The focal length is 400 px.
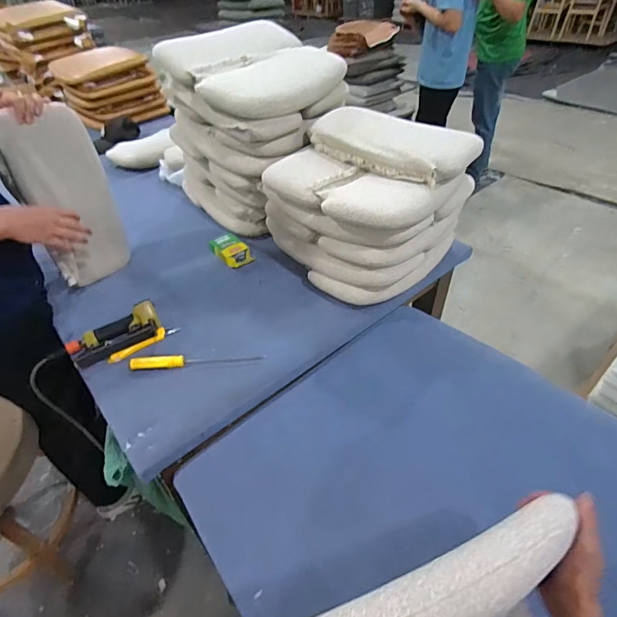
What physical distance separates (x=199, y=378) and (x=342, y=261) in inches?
17.39

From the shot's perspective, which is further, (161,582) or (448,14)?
(448,14)

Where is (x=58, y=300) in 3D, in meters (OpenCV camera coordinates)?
(-0.694, -0.023, 1.120)

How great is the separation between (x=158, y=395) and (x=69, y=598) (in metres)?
0.935

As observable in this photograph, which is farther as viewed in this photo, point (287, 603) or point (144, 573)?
point (144, 573)

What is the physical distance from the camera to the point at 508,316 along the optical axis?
6.743ft

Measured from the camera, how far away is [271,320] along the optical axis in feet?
3.328

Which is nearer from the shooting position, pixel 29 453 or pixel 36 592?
pixel 29 453

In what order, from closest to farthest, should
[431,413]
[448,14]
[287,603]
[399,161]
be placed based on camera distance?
[287,603]
[431,413]
[399,161]
[448,14]

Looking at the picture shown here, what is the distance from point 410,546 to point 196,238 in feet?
3.442

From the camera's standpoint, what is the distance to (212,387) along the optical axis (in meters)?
0.886

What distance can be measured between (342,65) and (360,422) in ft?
3.397

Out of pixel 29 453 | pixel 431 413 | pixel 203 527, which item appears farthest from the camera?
pixel 29 453

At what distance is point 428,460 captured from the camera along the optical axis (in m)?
0.831

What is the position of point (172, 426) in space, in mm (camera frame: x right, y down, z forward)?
(-275, 237, 815)

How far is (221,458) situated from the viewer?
80.0 cm

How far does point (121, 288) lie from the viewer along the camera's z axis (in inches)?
46.84

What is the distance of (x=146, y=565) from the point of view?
1329mm

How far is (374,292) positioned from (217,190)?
0.669 meters

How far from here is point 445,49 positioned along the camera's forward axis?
2328 mm

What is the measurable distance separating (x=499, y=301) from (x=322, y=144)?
4.596 feet

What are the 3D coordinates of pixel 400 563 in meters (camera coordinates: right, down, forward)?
(0.160, 0.442, 0.700)

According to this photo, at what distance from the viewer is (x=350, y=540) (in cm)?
72.3
